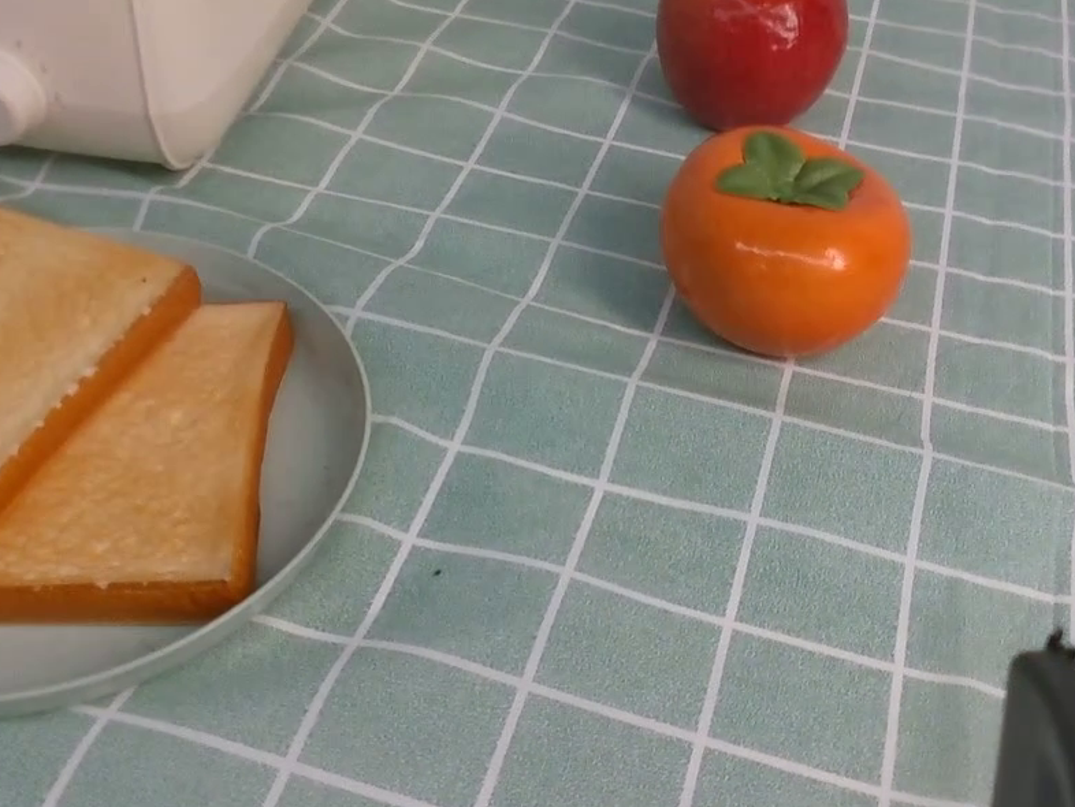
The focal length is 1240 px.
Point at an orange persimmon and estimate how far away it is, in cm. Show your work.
Pixel: (784, 244)
Opposite edges: (677, 174), (885, 313)
Size in pixels = √((885 − 677)² + (313 − 174)²) = 250 px
Real size ≈ 8.4 cm
Depth = focal length × real size / size in pixels = 1240 × 8.4 / 250 = 41.7 cm
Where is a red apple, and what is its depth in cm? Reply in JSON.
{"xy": [752, 25], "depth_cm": 49.1}
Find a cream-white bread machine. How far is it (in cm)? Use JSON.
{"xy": [93, 22], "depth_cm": 41.8}
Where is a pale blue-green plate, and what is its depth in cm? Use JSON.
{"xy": [317, 434], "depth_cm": 38.6}
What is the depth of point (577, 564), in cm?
36.1
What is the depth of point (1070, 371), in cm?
44.1
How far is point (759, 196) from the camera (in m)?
0.404
